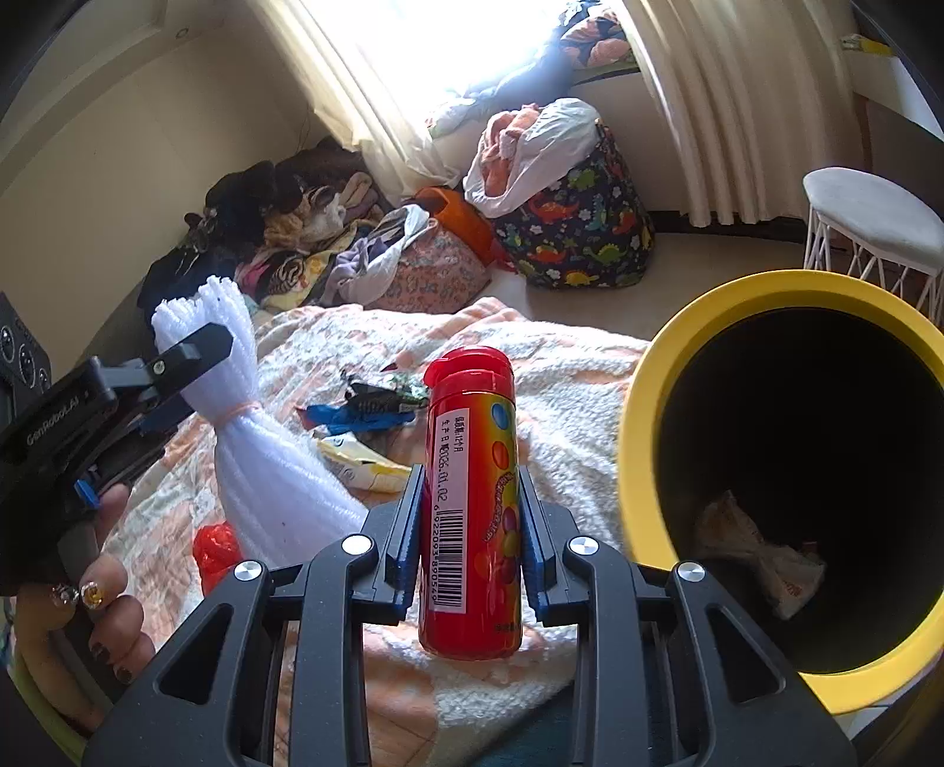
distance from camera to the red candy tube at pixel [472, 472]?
9.5 cm

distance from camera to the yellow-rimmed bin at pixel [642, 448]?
15.9 cm

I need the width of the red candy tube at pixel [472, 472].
2.7 cm

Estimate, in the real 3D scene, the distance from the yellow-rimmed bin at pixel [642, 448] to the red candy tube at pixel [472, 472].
10.5 cm

